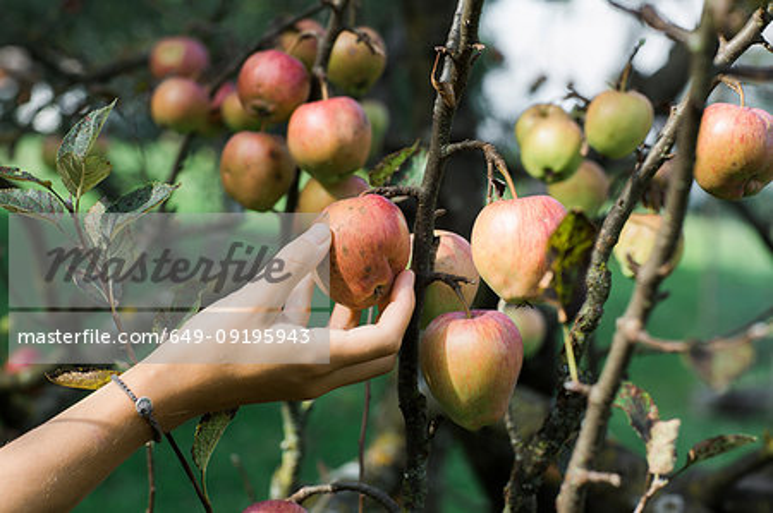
Input: The apple at (471, 364): how much farther than the leaf at (571, 256), in cm?
Output: 13.3
Input: The surface at (265, 158): how much farther than the surface at (626, 337), in cm?
Output: 45.5
Input: Report the depth value at the beaded bracelet at (141, 407). In cm, please.
Output: 74.0
Input: The surface at (500, 352) — depth, in cm?
Output: 76.1
Input: The surface at (121, 416) is how far from the camera, in cm?
Output: 74.5
Input: what's the real distance the beaded bracelet at (141, 407) to the leaf at (571, 256)
In cm, please.
Output: 29.4
